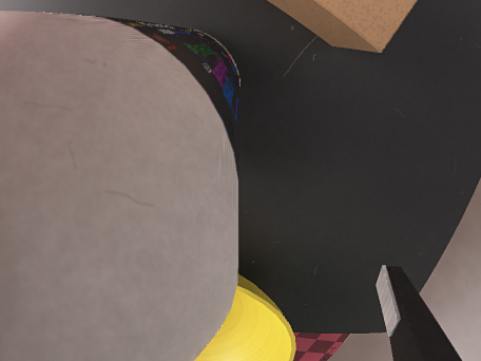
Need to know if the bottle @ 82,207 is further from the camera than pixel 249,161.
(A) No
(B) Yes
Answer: A
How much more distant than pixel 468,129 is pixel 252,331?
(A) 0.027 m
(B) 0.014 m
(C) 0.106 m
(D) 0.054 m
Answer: D
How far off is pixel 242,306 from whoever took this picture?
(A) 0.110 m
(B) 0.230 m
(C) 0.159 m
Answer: B
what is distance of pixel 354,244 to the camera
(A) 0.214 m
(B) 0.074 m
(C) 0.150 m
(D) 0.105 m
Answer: A
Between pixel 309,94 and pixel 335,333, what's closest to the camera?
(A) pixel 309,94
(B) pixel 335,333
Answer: A
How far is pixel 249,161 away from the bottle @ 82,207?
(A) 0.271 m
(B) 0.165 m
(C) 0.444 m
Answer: B
